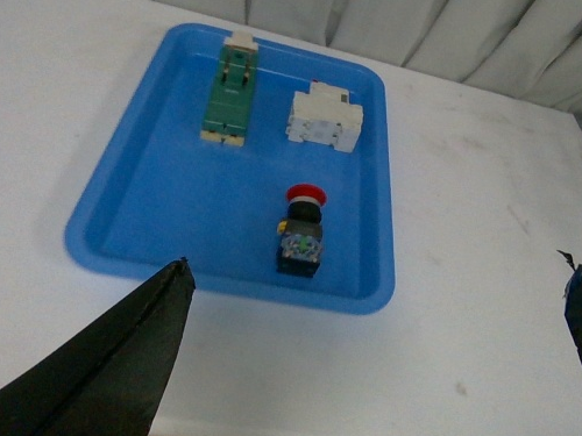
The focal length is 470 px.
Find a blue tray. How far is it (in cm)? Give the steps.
Location: (170, 195)
Opposite edges: (110, 142), (389, 188)
Size in pixels = √((389 − 110)² + (188 − 142)²) = 283 px
Actual size ≈ 26.2 cm
Depth = focal length × actual size ÷ size in pixels = 470 × 26.2 ÷ 283 = 43.5 cm
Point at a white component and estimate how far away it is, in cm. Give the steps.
Location: (325, 119)
Opposite edges: (291, 108), (361, 123)
Size in pixels = √((361 − 291)² + (123 − 108)²) = 72 px
Actual size ≈ 7.6 cm
Depth = focal length × actual size ÷ size in pixels = 470 × 7.6 ÷ 72 = 49.6 cm
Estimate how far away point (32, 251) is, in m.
0.357
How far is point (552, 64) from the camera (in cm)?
63.1
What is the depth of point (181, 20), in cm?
59.6
